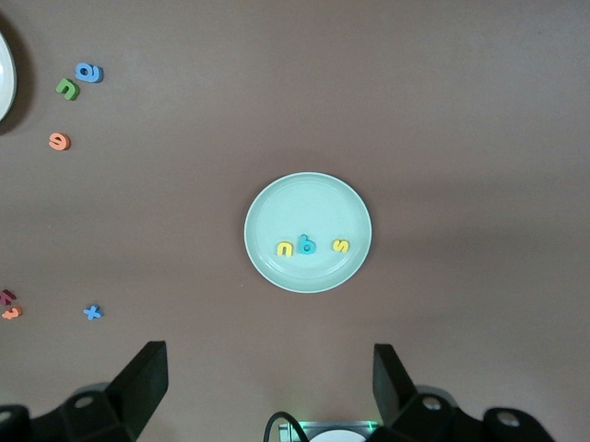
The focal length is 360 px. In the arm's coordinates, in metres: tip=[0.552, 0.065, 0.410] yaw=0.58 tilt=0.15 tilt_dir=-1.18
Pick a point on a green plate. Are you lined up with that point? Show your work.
Green plate: pixel (304, 197)
Going straight down, the gripper lands at: (294, 192)
Offset right in the image ≈ 0.016 m
Offset up in the image ≈ -0.009 m
Image right, in the arm's axes = (cos(yaw), sin(yaw)) = (cos(0.58), sin(0.58)) = (0.836, 0.548)
Image up, in the arm's axes = (-sin(yaw), cos(yaw)) = (-0.548, 0.836)
Move = offset right × image right + offset up × image up = 0.016 × (0.836, 0.548) + (-0.009) × (-0.548, 0.836) = (0.018, 0.001) m
New position = tip + move = (0.552, 0.065) + (0.018, 0.001) = (0.570, 0.066) m
Length of the move = √(0.018² + 0.001²) = 0.018 m
Lined up (within 0.02 m)? 0.018 < 0.02, so yes
